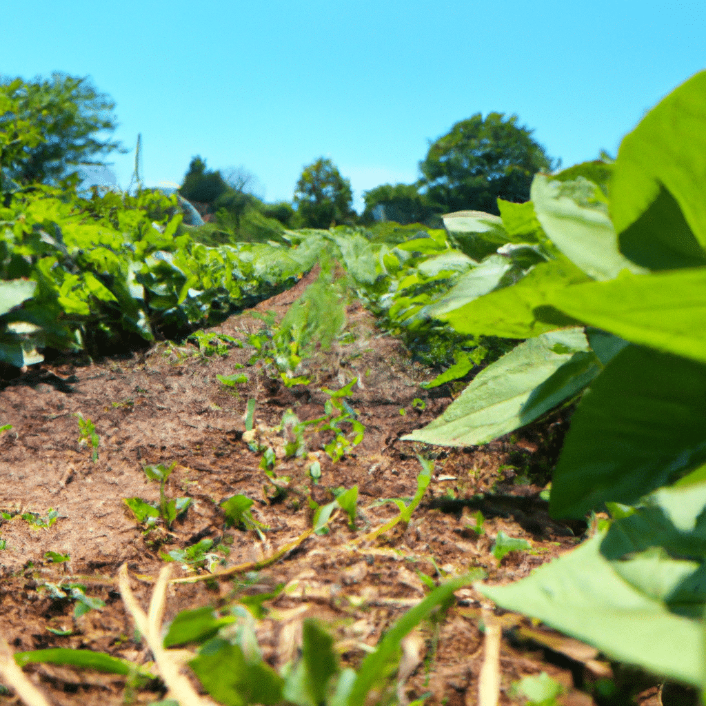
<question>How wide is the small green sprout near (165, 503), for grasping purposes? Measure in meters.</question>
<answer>0.049 meters</answer>
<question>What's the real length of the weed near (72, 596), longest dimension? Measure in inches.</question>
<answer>1.7 inches</answer>
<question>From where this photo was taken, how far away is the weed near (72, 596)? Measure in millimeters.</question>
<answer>483 millimeters</answer>
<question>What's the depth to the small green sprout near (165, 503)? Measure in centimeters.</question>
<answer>58.1 centimeters</answer>
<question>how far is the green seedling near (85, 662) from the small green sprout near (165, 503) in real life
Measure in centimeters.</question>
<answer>21.6 centimeters</answer>
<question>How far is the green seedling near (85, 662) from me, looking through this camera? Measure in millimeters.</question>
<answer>368 millimeters</answer>
